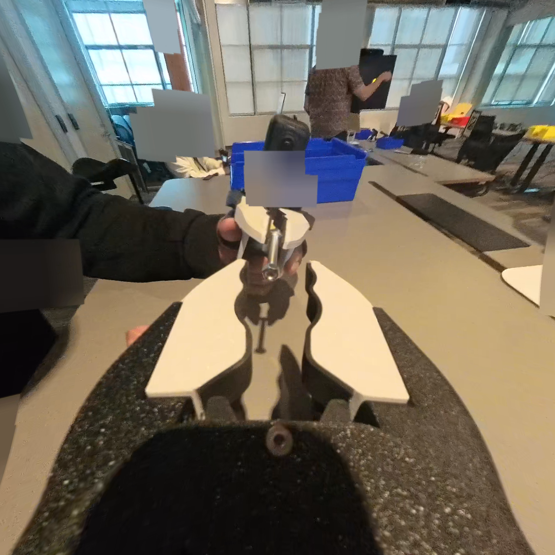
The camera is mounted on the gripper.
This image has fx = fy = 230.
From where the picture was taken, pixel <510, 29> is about 4.7 meters away.
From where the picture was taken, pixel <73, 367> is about 0.2 meters away.
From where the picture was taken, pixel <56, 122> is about 2.3 meters away.
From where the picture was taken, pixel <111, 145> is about 3.4 meters away.
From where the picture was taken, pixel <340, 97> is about 2.1 meters away.
